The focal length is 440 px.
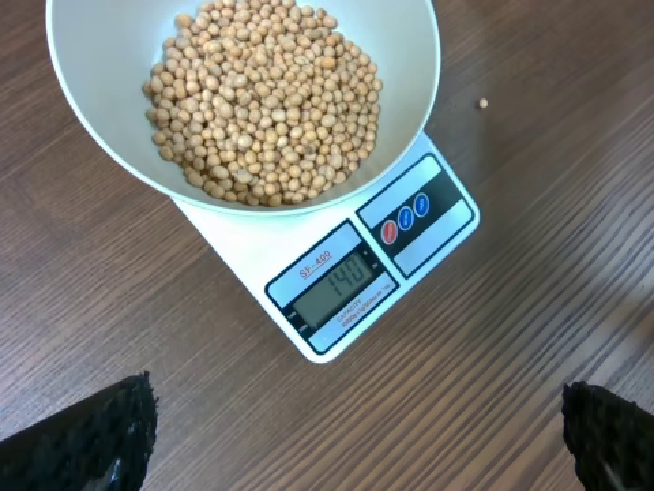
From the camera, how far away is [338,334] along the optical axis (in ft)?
0.90

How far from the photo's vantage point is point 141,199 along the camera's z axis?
28.2 centimetres

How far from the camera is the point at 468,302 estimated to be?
30.3 cm

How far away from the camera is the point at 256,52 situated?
244 mm

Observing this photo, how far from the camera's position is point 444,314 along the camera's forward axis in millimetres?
299

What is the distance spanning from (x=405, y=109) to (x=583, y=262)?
0.654 ft

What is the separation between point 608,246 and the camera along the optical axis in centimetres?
32.3

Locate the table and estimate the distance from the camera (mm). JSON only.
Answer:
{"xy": [71, 343], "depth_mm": 268}

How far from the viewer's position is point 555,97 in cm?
33.2

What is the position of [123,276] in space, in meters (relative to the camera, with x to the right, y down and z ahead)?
(-0.120, 0.018, 0.276)

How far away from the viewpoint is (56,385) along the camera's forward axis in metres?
0.26

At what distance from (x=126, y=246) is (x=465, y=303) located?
222 millimetres

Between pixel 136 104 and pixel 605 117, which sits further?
pixel 605 117

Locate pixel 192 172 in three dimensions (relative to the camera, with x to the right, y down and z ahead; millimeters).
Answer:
(-69, -38, 237)

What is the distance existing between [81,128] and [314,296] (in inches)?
6.87

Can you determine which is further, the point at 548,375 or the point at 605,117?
the point at 605,117

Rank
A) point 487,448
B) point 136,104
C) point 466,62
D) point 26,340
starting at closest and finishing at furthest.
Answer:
point 136,104 → point 26,340 → point 487,448 → point 466,62

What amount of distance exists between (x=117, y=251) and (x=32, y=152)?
77 mm
